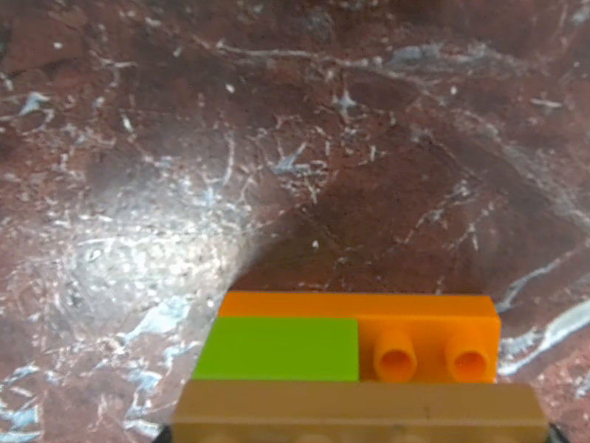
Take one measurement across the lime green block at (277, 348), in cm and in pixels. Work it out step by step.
Actual size ≈ 3.2 cm
Edges: (203, 348), (358, 350)
Size in the image = √((358 − 203)² + (350 − 348)²) = 155 px
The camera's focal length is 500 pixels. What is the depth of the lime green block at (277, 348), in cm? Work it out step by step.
Distance = focal length × actual size ÷ size in the image = 500 × 3.2 ÷ 155 = 10.3 cm
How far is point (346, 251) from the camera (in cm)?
11.7
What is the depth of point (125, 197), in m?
0.113
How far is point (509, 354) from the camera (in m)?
0.125
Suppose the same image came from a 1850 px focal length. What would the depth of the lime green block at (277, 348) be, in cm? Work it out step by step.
Distance = focal length × actual size ÷ size in the image = 1850 × 3.2 ÷ 155 = 38.2 cm
